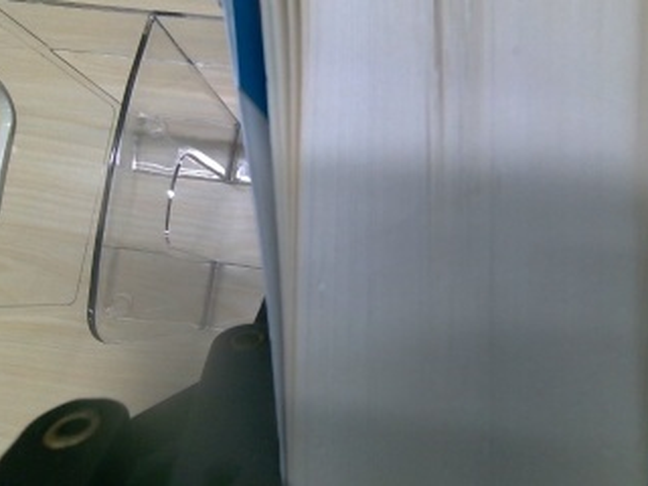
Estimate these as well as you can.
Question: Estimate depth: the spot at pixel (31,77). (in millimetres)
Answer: 334

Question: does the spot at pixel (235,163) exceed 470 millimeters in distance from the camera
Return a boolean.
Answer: false

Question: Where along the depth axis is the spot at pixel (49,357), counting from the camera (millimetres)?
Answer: 311

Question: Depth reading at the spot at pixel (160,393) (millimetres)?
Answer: 299

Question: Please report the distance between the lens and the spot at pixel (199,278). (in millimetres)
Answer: 304

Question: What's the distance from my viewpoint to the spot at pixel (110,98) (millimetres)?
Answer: 325

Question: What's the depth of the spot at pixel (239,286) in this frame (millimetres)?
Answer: 300

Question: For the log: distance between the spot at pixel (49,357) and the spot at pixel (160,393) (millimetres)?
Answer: 82

